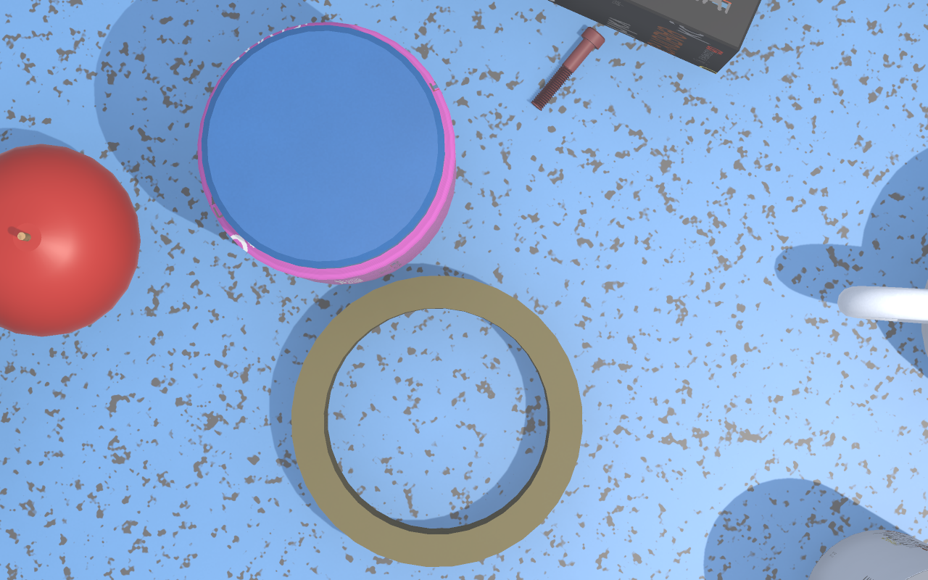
I'm trying to tell which is farther from the camera, the point at x=712, y=518 or the jar seen at x=328, y=153. Use a full sentence.
Of the two, the point at x=712, y=518 and the jar seen at x=328, y=153, the farther is the point at x=712, y=518.
I'm trying to tell which is farther from the camera, the point at x=418, y=154 or the point at x=692, y=212. Use a full sentence.
Of the two, the point at x=418, y=154 and the point at x=692, y=212, the farther is the point at x=692, y=212.
Which is closer to where the photo was taken from, the point at x=378, y=77 or the point at x=472, y=323? Use a full sentence.
Of the point at x=378, y=77 and the point at x=472, y=323, the lower depth value goes to the point at x=378, y=77.
